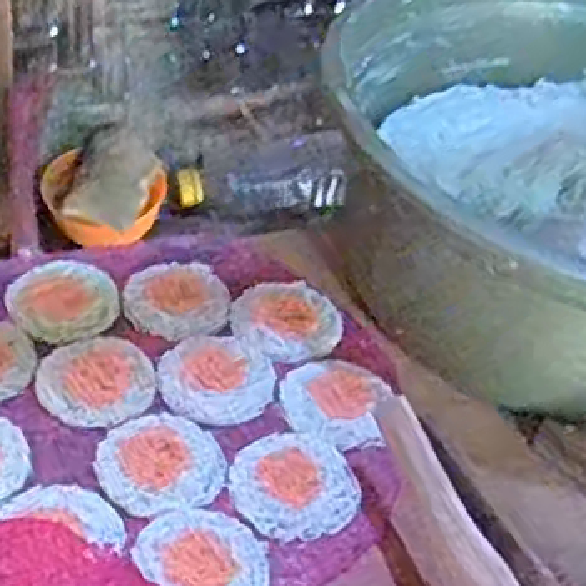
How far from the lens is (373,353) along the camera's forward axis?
0.737m

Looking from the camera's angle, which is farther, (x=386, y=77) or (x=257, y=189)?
(x=257, y=189)

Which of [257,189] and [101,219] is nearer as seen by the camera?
[101,219]

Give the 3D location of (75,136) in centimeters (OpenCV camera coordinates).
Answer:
(-20.1, -14.6, 91.4)

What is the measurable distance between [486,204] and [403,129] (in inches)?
3.98

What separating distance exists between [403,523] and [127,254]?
1.019 feet

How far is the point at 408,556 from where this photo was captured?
2.019 ft

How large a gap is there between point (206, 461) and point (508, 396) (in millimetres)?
224

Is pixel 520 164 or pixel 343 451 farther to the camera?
pixel 520 164

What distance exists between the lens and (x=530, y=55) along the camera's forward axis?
908 mm

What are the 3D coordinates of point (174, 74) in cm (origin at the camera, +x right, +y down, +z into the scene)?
(-11.0, -20.1, 92.1)

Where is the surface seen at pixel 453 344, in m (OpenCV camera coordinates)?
(0.112, 0.037, 0.720)

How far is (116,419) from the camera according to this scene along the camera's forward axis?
2.147 ft

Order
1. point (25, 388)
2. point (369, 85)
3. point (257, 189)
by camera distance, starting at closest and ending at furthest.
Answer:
1. point (25, 388)
2. point (369, 85)
3. point (257, 189)

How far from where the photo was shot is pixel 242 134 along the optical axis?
38.32 inches

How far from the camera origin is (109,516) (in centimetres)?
59.5

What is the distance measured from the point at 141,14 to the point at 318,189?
0.237 m

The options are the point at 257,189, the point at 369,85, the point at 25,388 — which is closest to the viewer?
the point at 25,388

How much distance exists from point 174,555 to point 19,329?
0.715 ft

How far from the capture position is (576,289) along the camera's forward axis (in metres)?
0.604

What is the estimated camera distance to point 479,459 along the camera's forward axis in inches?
27.71

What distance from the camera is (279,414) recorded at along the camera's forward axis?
0.680 m

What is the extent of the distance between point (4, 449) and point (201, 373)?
0.147 meters
